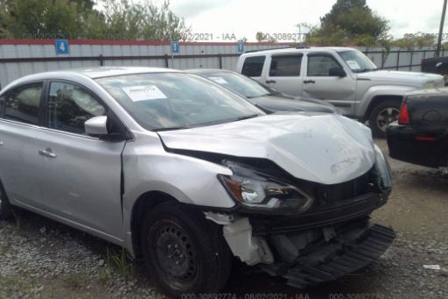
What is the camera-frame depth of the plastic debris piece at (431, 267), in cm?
366.6
